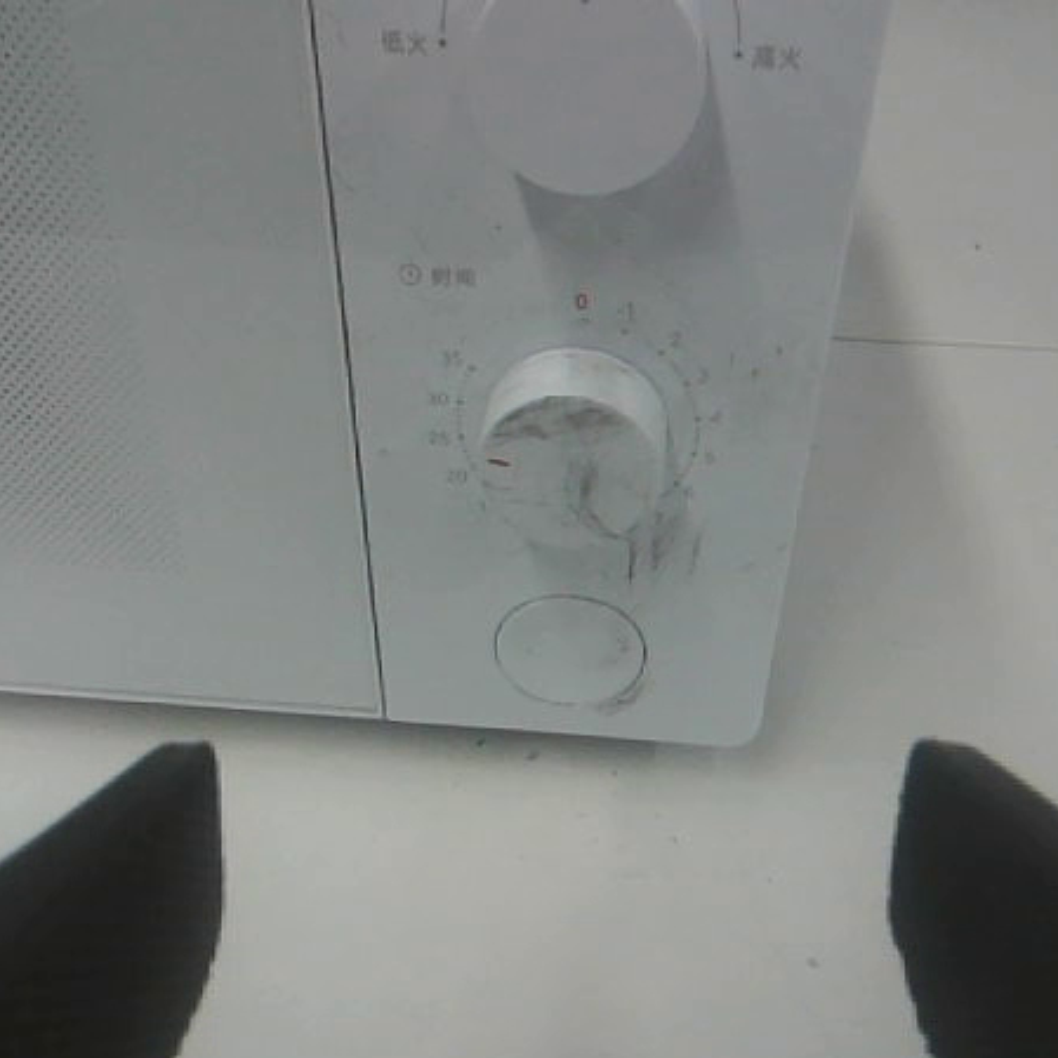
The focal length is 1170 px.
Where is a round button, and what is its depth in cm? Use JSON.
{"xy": [569, 649], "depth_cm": 27.6}
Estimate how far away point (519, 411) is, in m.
0.218
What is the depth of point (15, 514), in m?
0.268
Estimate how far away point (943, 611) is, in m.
0.363
